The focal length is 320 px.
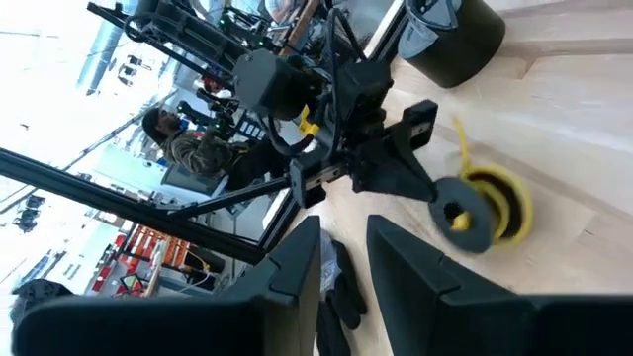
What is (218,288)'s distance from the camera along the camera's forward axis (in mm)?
3521

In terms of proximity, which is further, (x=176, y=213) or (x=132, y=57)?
(x=132, y=57)

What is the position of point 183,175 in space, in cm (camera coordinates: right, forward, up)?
(-108.0, 262.9, 0.1)

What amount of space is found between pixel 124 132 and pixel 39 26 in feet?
4.850

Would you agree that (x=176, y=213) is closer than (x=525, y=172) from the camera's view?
No

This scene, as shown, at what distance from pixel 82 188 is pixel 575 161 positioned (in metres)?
0.714

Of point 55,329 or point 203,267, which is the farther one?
point 203,267

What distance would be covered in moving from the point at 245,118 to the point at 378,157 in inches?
81.48

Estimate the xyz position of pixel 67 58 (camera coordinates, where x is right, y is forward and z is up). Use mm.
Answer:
(-2895, 3718, 1367)

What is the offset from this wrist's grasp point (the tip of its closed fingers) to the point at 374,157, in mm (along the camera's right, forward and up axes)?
(44, 186, 35)

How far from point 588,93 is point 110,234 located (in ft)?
15.272

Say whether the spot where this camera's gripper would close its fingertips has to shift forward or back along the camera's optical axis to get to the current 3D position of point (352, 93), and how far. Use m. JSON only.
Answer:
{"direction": "forward", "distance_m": 0.176}

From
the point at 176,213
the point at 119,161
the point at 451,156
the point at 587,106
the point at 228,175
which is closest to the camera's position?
the point at 587,106

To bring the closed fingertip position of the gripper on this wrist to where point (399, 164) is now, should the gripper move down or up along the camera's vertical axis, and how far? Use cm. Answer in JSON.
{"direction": "up", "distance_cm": 2.9}

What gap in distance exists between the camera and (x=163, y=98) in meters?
4.348

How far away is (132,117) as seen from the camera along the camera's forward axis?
14.354 ft

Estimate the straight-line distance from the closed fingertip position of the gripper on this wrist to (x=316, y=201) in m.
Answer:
0.214

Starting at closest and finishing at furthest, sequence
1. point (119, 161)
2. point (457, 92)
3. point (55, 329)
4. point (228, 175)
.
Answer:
1. point (55, 329)
2. point (457, 92)
3. point (228, 175)
4. point (119, 161)

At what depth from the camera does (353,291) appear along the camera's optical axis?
38.7cm

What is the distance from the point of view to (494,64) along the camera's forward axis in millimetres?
371

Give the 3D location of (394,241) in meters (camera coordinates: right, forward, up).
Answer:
(0.020, 0.082, -0.017)

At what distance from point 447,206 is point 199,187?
2.611 m

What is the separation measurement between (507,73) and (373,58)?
34.5 cm

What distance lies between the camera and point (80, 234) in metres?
3.833

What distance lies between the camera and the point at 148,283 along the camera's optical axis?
124.74 inches

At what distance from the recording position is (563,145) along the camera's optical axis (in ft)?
0.853

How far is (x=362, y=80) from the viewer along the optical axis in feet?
0.927
